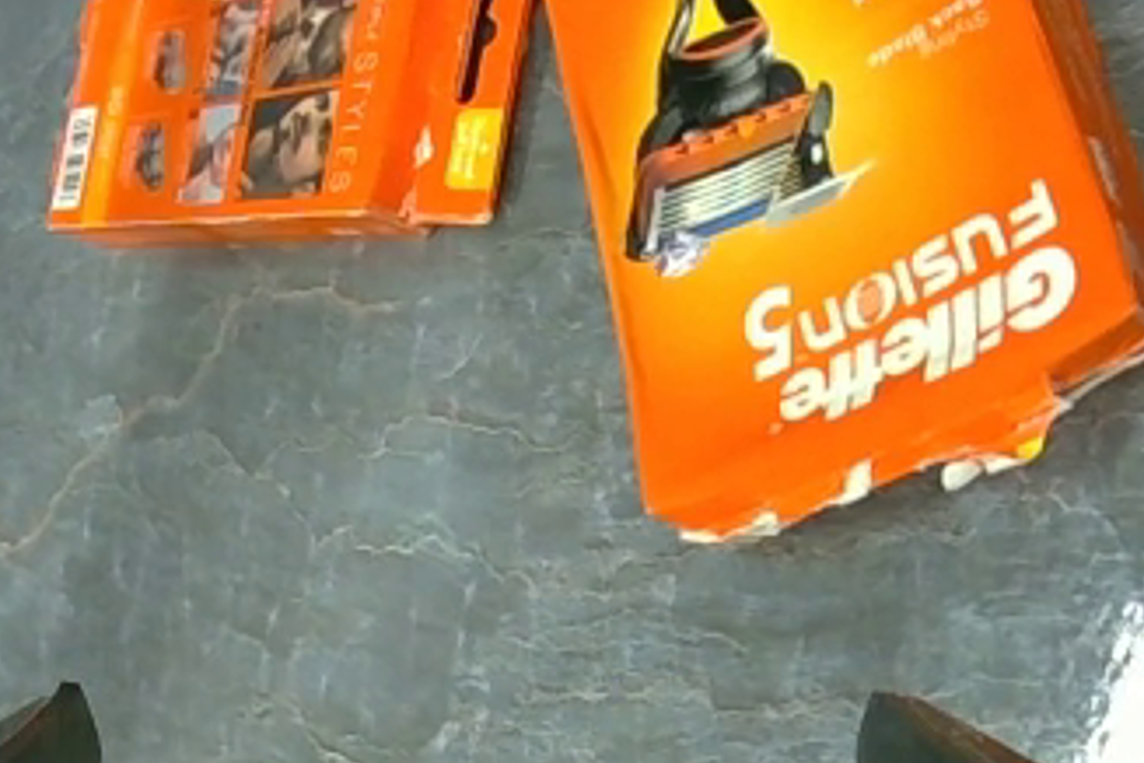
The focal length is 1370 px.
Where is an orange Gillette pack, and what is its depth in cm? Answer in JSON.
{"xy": [876, 222], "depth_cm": 25.1}
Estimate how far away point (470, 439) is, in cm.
34.7
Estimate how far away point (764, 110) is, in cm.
27.2
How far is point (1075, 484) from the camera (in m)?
0.241
